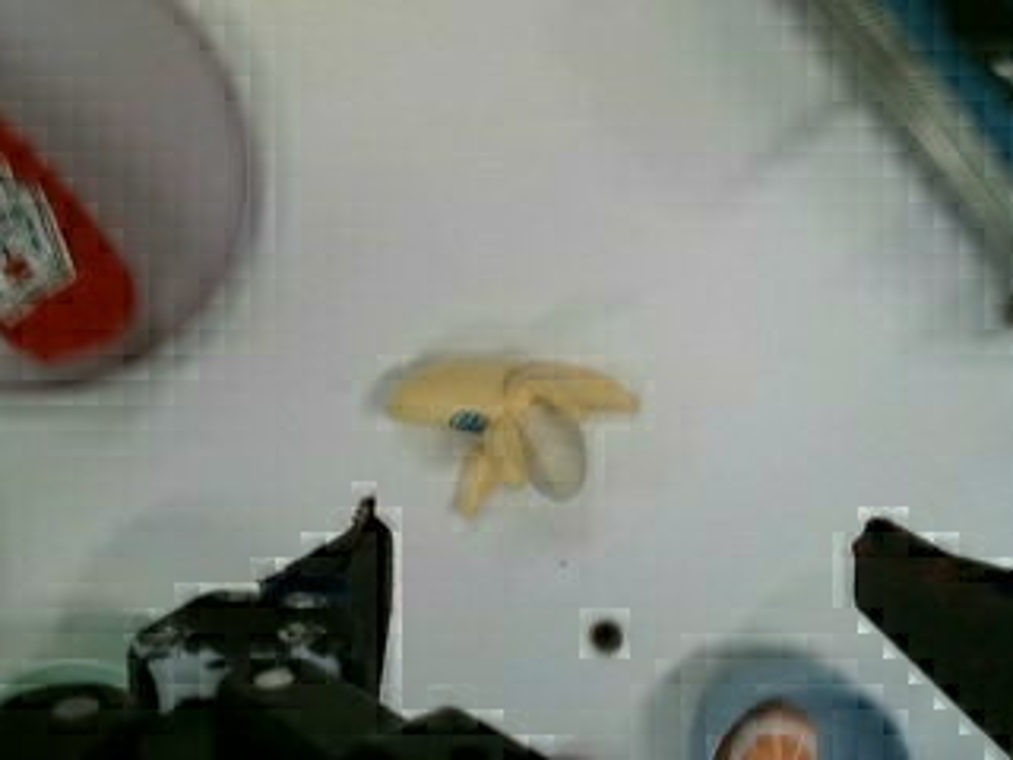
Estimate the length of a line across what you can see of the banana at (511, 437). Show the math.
Physical span ≈ 6.7 cm
Edge pixels: (511, 356), (511, 486)
Apparent span = 486 − 356 = 130 px
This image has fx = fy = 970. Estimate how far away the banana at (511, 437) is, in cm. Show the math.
Distance from the camera = focal length × physical span / apparent span = 970 × 6.7 / 130 = 50.0 cm
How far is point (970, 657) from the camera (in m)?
0.136
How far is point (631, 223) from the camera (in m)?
0.510
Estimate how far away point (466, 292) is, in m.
0.508
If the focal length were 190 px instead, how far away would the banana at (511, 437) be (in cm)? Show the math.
Distance from the camera = focal length × physical span / apparent span = 190 × 6.7 / 130 = 9.8 cm
